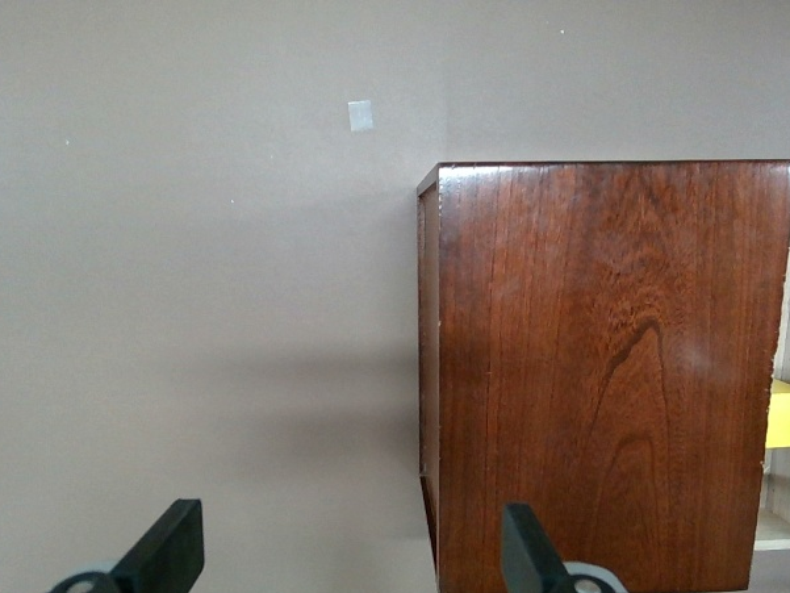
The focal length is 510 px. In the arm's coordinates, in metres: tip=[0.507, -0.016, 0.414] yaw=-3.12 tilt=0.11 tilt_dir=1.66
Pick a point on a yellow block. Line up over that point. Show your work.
Yellow block: pixel (777, 439)
Spot straight below the gripper: (373, 304)
Gap right in the picture ≈ 0.347 m
Gap up in the picture ≈ -0.096 m
Picture right, in the arm's axes = (cos(yaw), sin(yaw)) = (cos(-3.12), sin(-3.12)) = (-1.000, -0.022)
Picture up, in the arm's axes = (-sin(yaw), cos(yaw)) = (0.022, -1.000)
Move = gap right * picture right + gap up * picture up = 0.347 * (-1.000, -0.022) + (-0.096) * (0.022, -1.000) = (-0.349, 0.088) m
Target = tip + move = (0.507, -0.016) + (-0.349, 0.088) = (0.158, 0.072) m
Length of the move = sqrt((-0.349)^2 + 0.088^2) = 0.360 m
Lined up already (within 0.02 m)? 0.360 >= 0.02, so no
